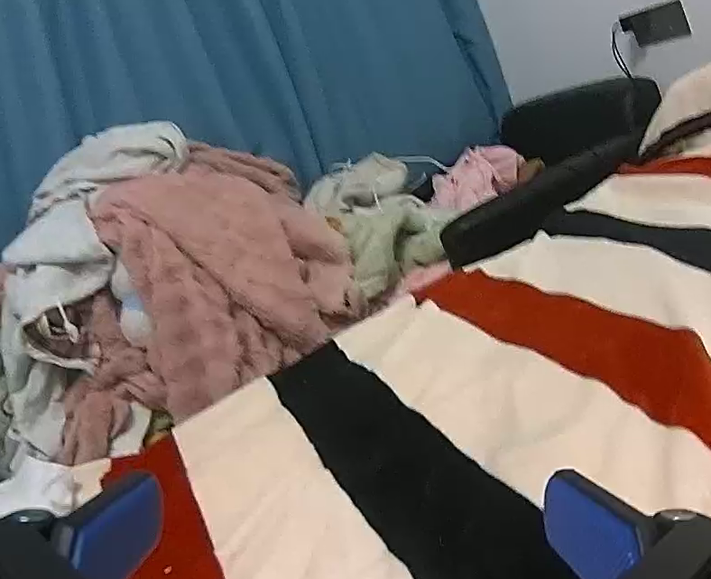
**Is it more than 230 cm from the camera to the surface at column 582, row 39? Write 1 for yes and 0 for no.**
0

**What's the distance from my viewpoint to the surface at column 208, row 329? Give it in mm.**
1084 mm.

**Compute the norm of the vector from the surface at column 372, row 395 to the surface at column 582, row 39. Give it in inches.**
55.2 in.

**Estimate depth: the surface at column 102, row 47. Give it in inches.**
61.8 in.

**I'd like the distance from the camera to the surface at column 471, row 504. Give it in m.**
0.426 m.

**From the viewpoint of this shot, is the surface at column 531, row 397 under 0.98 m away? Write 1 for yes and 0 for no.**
1

